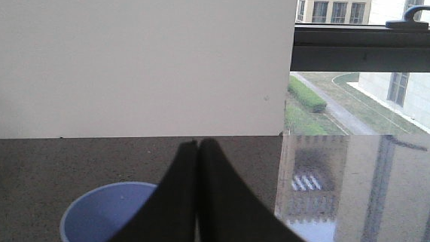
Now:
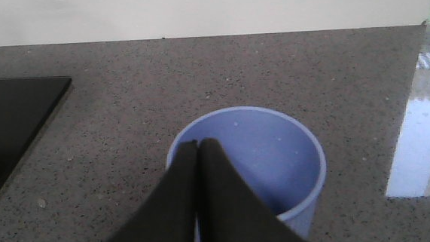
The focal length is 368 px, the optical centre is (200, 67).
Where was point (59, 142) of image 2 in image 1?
out of view
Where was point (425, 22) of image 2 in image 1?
[282, 134]
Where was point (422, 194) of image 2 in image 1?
out of view
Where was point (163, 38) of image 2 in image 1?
[60, 137]
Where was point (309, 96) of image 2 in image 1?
hidden
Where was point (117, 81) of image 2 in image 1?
[9, 176]
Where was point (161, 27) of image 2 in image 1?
[60, 127]
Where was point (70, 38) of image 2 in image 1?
out of view
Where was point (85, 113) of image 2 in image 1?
out of view
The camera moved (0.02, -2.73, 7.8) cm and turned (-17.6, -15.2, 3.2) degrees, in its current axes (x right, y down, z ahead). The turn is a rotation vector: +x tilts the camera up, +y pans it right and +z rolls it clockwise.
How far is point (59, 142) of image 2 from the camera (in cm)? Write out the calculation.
Match in image 1: out of view, so can't triangulate
Depth ~ 38.0 cm
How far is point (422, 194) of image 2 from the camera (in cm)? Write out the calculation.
Match in image 1: out of view, so can't triangulate
Depth ~ 28.5 cm
